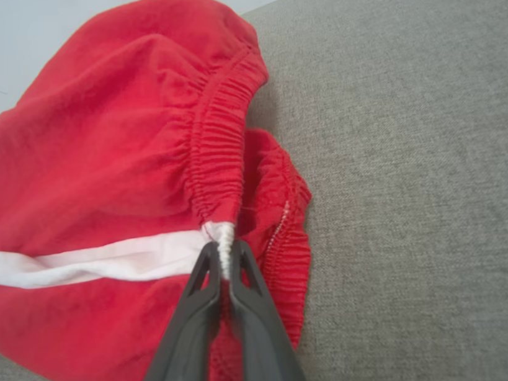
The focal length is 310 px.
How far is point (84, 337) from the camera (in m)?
0.135
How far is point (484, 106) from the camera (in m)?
0.123
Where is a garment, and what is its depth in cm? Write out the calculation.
Position in the image: (87, 169)
Edge pixels: (40, 375), (265, 68)
Apparent size = sqrt((265 - 40)^2 + (375 - 68)^2) = 381 px
Real size ≈ 18.0 cm
Depth = focal length * real size / apparent size = 310 * 18.0 / 381 = 14.6 cm
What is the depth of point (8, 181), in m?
0.177
